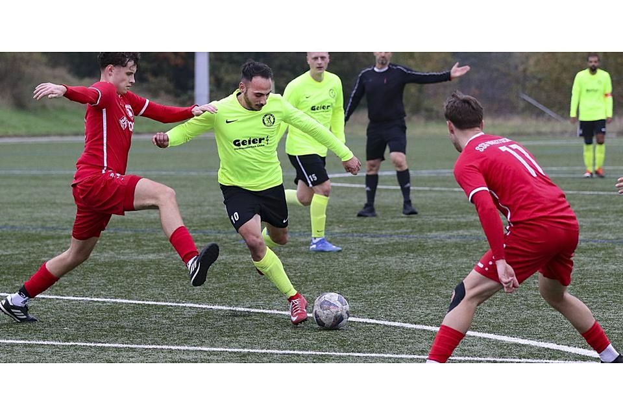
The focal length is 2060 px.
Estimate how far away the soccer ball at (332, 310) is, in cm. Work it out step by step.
Opposite edges: (312, 310), (349, 310)
Actual size ~ 23.7 cm
Size in the image = 349 - 312 = 37 px
Distance from the camera = focal length * actual size / size in the image = 2060 * 23.7 / 37 = 1319.5 cm
